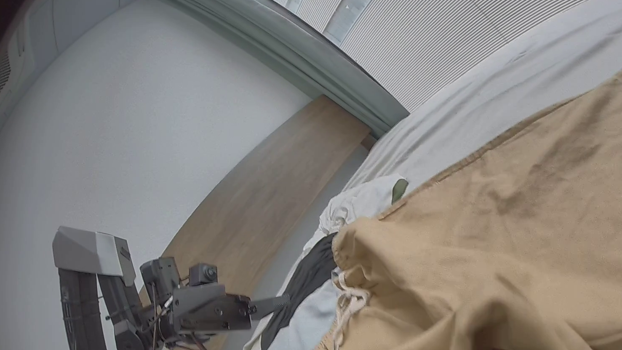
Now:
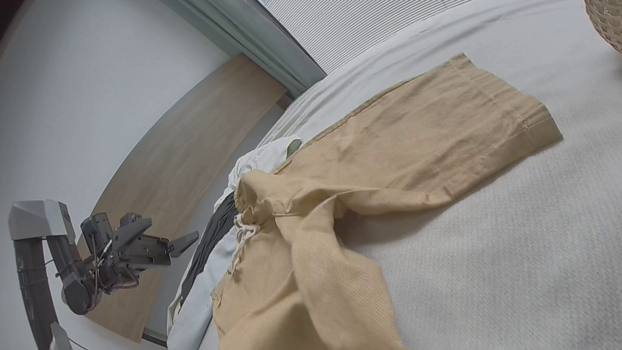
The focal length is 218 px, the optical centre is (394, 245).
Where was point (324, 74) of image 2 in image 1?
[407, 112]
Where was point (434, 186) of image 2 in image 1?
out of view
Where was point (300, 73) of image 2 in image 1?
[383, 112]
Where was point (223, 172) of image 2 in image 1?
[312, 211]
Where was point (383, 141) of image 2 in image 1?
[579, 188]
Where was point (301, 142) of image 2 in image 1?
[408, 183]
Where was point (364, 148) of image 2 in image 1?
[546, 196]
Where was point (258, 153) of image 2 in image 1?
[354, 194]
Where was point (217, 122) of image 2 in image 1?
[304, 162]
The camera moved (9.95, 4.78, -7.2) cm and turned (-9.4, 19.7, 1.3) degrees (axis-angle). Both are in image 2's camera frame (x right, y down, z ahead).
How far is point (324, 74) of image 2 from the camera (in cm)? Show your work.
Match in image 1: (407, 112)
Lens distortion: too large to triangulate
Depth by eye ≈ 102.8 cm
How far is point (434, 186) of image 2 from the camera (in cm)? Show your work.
Match in image 1: out of view, so can't triangulate
Depth by eye ≈ 15.2 cm
